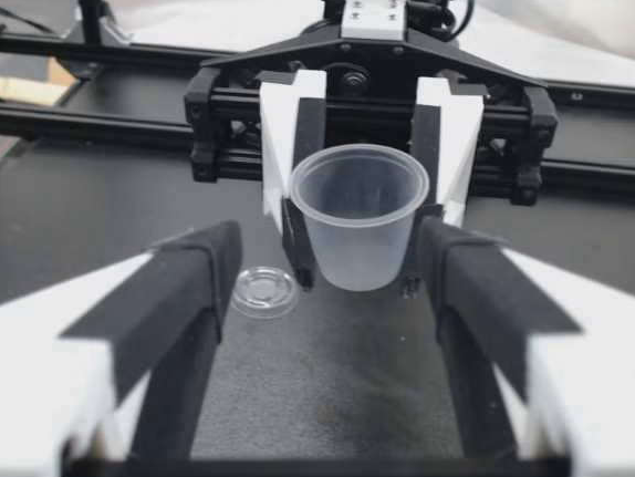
Quick one: depth of the lid near 264,290? Answer: The depth is 19.2 in.
How far are the lid near 264,290 and the spot at pixel 574,35 from each other? Answer: That's roughly 27.2 in.
how far is it the spot at pixel 491,74 to the spot at pixel 543,186 Answer: Just about 15.2 in.
What's the depth to the spot at pixel 531,45? Answer: Its depth is about 37.7 in.
Report the depth difference of the spot at pixel 45,249 with respect to the spot at pixel 491,74. Answer: 9.4 in more distance.
How much distance separates the camera from the spot at pixel 574,35? Answer: Depth: 38.0 in.
